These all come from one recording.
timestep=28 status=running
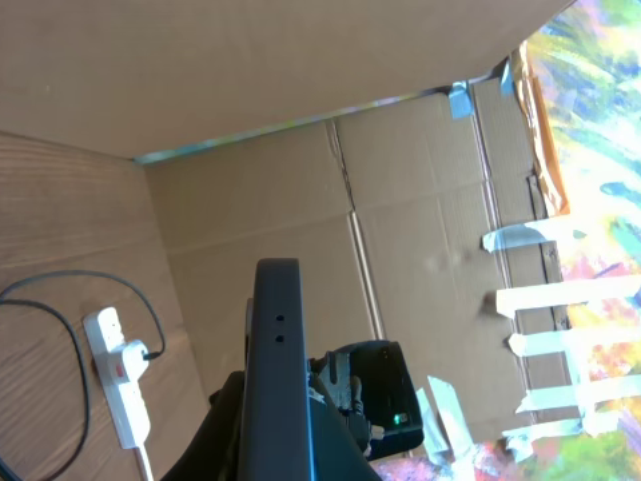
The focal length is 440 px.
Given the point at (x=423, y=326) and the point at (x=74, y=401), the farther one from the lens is the point at (x=423, y=326).
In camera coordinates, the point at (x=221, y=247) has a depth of 985 mm.
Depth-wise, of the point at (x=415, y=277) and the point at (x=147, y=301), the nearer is the point at (x=147, y=301).
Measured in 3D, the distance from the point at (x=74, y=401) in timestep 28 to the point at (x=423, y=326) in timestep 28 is 742 mm.
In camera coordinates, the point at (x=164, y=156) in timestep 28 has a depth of 954 mm.
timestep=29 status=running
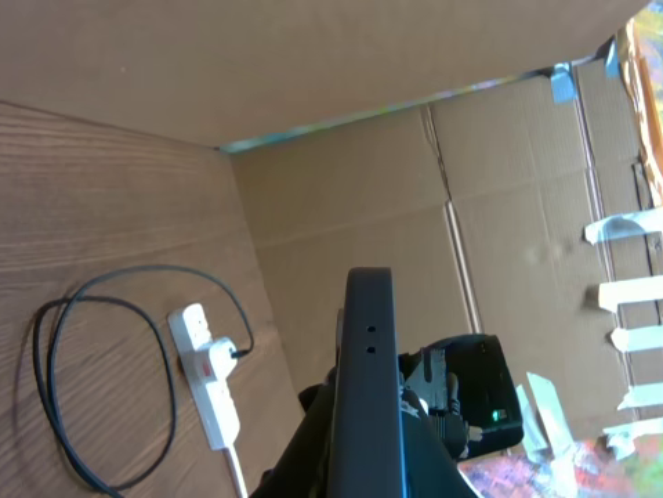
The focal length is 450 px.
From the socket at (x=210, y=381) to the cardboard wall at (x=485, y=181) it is 657 mm.
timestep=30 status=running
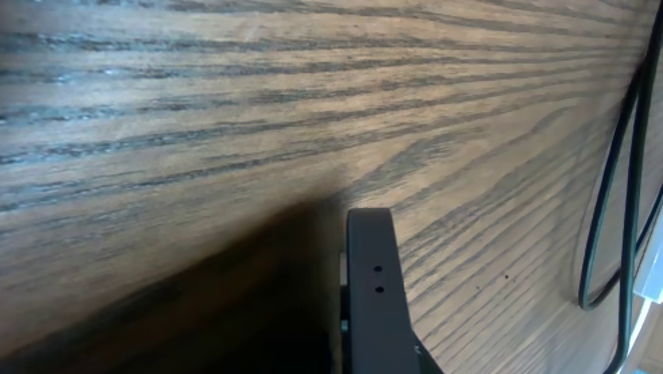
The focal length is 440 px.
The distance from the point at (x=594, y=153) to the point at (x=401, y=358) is 173 mm.
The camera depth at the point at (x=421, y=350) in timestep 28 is 1028 mm.
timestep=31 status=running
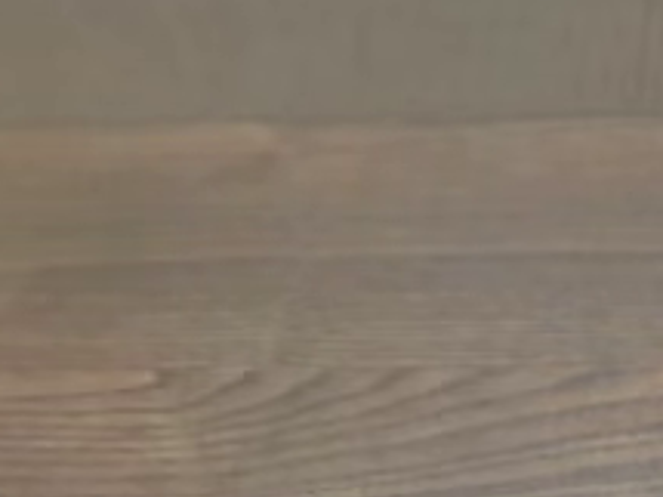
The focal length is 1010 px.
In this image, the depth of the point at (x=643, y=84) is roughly 608 mm.
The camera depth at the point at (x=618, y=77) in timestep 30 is 177 mm.
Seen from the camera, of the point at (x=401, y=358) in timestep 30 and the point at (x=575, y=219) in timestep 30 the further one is the point at (x=575, y=219) in timestep 30.
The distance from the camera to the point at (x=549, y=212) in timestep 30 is 172 mm.
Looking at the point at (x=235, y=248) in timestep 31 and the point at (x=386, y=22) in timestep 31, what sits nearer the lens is the point at (x=235, y=248) in timestep 31.
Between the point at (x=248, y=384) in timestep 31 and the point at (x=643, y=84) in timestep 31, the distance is 344 mm.
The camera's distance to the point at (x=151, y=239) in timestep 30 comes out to 64 mm.
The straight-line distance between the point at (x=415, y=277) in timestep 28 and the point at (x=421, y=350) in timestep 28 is 174 mm.
